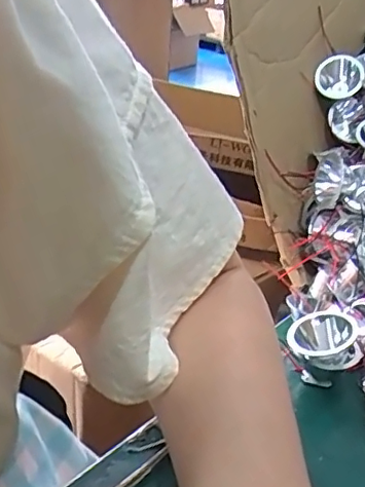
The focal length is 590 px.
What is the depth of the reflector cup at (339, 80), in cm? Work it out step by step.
Edge pixels: (313, 76), (364, 76)
Physical size ≈ 4.8 cm
Size in pixels = 364 - 313 = 51 px
Depth = focal length × physical size / size in pixels = 590 × 4.8 / 51 = 55.5 cm
